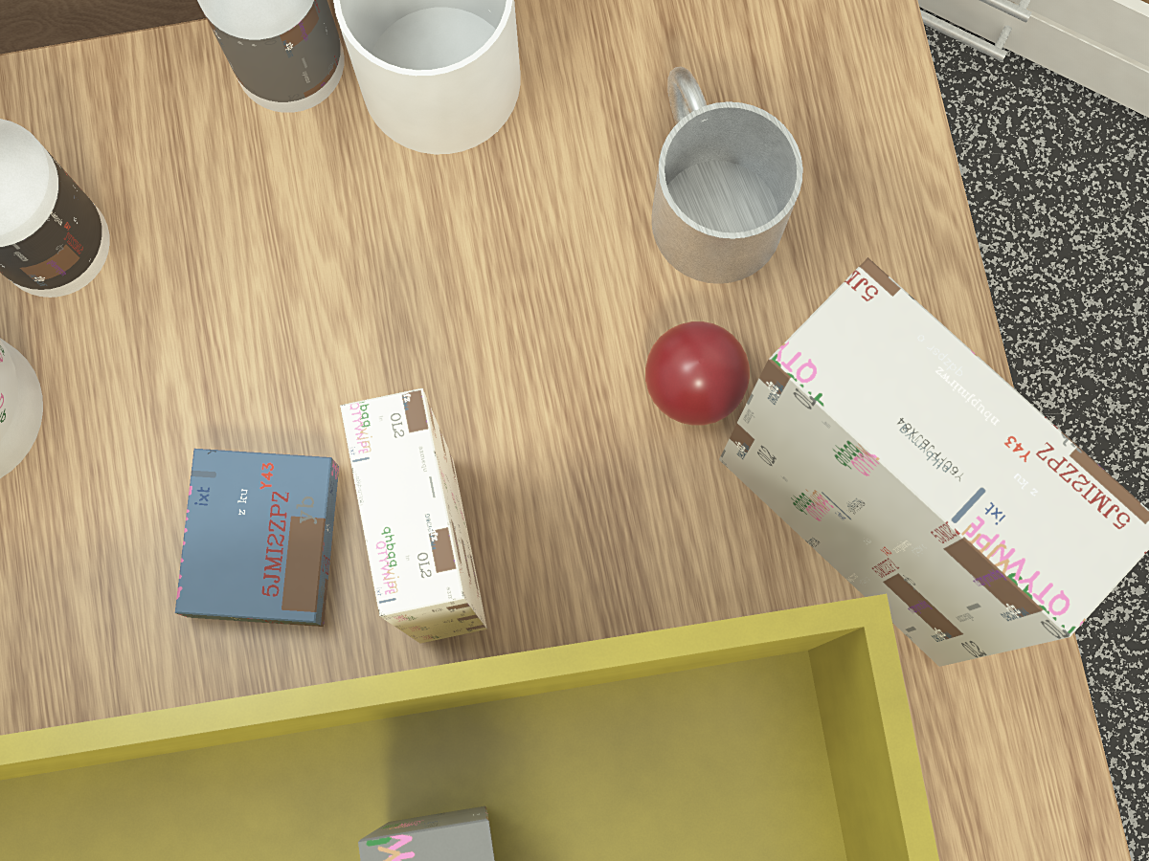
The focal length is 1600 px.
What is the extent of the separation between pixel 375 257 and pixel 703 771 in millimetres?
330

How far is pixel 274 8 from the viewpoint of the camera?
2.589ft

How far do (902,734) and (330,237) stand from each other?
16.58 inches

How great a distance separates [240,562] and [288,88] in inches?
10.20

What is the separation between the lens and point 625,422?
0.866 m

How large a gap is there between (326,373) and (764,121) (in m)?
0.271

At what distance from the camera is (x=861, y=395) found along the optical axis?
0.636 metres

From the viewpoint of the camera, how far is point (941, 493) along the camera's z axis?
62.8 cm

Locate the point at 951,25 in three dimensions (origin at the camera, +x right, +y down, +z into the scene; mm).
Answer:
(376, -405, 1595)

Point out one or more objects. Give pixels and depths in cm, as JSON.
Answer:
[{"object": "ball", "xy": [697, 373], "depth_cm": 81.6}]

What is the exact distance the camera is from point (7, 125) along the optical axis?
782 mm

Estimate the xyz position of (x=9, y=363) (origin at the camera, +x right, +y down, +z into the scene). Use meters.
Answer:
(-0.291, -0.035, 0.823)

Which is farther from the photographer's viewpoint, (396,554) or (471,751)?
(471,751)

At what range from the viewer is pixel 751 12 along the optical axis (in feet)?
2.996

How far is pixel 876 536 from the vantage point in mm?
727

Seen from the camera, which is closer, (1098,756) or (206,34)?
(1098,756)

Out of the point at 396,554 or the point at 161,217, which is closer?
the point at 396,554

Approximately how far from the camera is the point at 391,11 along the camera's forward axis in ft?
2.930
